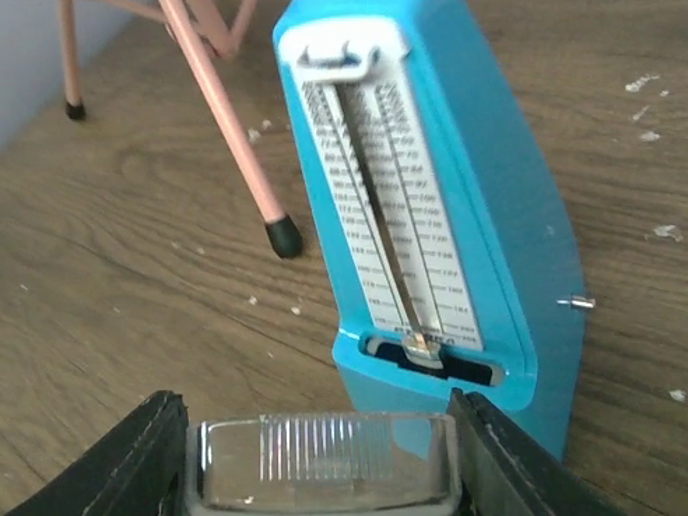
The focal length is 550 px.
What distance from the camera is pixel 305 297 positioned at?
334mm

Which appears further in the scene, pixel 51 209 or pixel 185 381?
pixel 51 209

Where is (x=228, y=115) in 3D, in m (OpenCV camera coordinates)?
(-0.071, -0.087, 0.327)

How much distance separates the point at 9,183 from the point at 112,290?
0.257 metres

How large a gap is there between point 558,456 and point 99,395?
0.878 ft

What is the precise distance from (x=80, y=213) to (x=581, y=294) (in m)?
0.406

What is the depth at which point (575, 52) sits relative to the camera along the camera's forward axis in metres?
0.376

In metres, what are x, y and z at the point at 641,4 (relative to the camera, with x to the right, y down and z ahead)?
(0.207, -0.176, 0.381)

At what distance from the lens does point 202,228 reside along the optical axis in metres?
0.401

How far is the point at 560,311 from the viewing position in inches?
8.71

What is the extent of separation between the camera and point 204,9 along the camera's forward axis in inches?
16.69

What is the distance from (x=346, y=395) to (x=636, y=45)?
294mm

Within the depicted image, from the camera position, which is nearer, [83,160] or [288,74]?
[288,74]

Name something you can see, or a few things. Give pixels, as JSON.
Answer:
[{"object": "clear ribbed plastic cover", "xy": [322, 462]}]

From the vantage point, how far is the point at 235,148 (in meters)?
0.332

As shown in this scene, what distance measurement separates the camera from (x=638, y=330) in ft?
0.850

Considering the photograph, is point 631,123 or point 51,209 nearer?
point 631,123

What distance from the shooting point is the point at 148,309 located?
1.219ft
